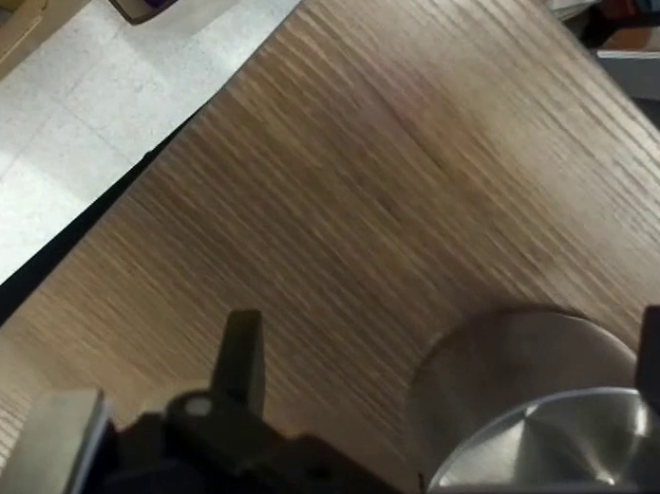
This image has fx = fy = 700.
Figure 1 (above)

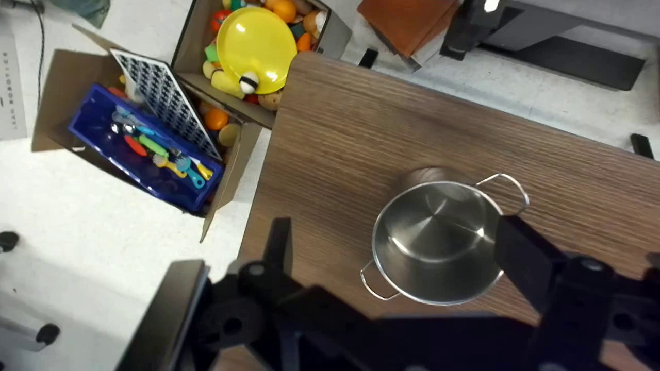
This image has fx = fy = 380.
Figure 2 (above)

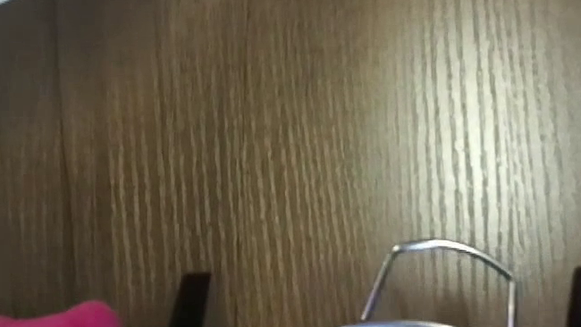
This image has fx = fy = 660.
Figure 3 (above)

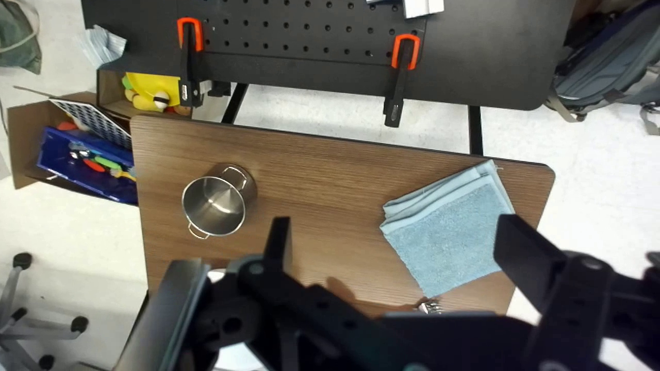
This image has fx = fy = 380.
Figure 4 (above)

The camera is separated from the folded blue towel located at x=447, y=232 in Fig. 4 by 54.5 centimetres.
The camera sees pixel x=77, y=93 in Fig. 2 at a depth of 97.3 centimetres.
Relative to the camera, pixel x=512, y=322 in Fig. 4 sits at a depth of 9.3 centimetres.
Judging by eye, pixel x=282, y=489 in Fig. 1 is 8.7 centimetres from the camera.
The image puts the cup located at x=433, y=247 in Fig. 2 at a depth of 32.2 centimetres.
